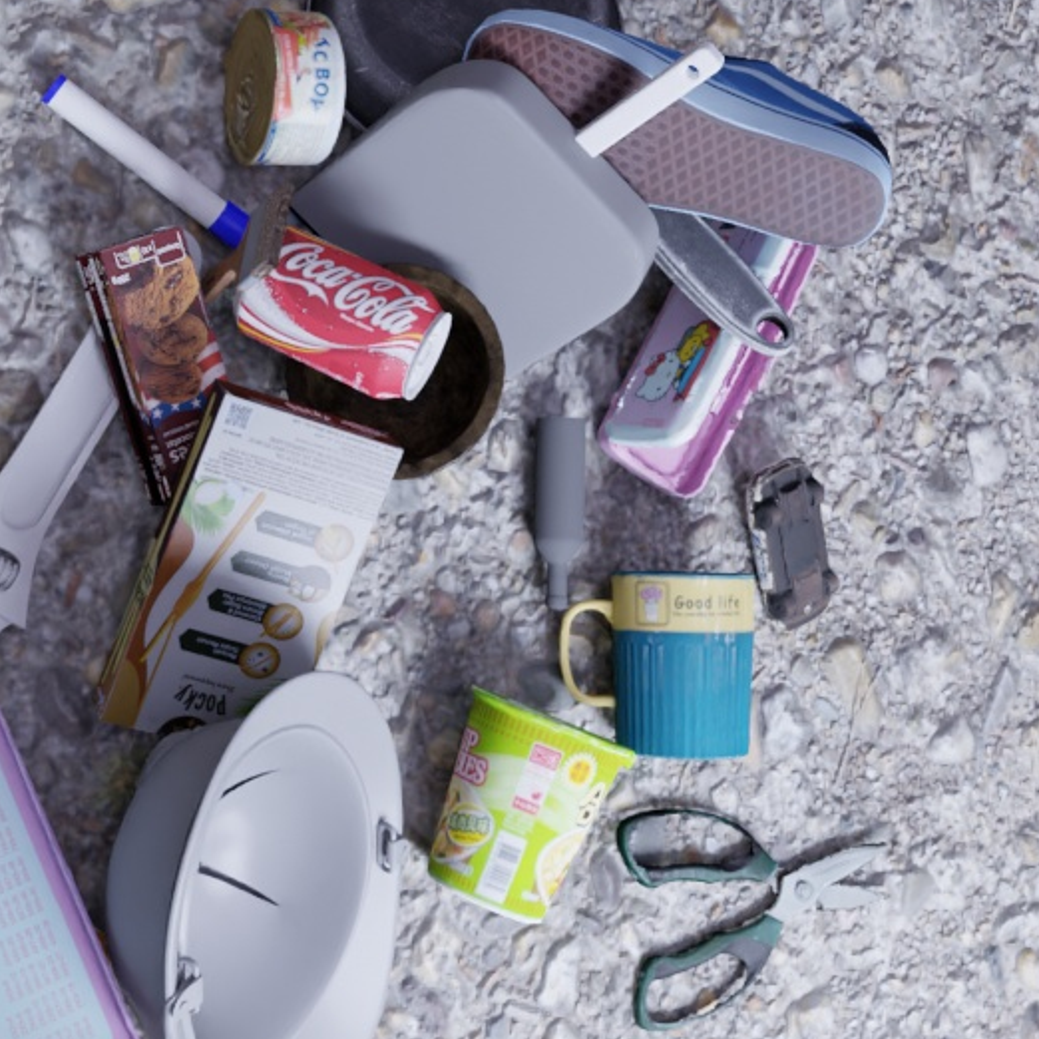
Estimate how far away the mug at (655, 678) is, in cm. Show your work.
Edges: (558, 661), (753, 661)
Real size ≈ 11.5 cm
Apparent size = 753 − 558 = 195 px
Focal length ≈ 1830 px
Distance from the camera = focal length × real size ÷ apparent size = 1830 × 11.5 ÷ 195 = 107.9 cm
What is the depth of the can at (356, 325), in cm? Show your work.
Edges: (243, 279), (433, 372)
Real size ≈ 11.3 cm
Apparent size = √((433 − 243)² + (372 − 279)²) = 212 px
Distance from the camera = focal length × real size ÷ apparent size = 1830 × 11.3 ÷ 212 = 97.5 cm
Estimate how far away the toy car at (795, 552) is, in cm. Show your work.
Edges: (777, 463), (801, 624)
Real size ≈ 10.2 cm
Apparent size = √((801 − 777)² + (624 − 463)²) = 163 px
Distance from the camera = focal length × real size ÷ apparent size = 1830 × 10.2 ÷ 163 = 114.5 cm
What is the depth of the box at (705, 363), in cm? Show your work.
Edges: (776, 235), (637, 477)
Real size ≈ 16.7 cm
Apparent size = √((776 − 637)² + (477 − 235)²) = 279 px
Distance from the camera = focal length × real size ÷ apparent size = 1830 × 16.7 ÷ 279 = 109.5 cm
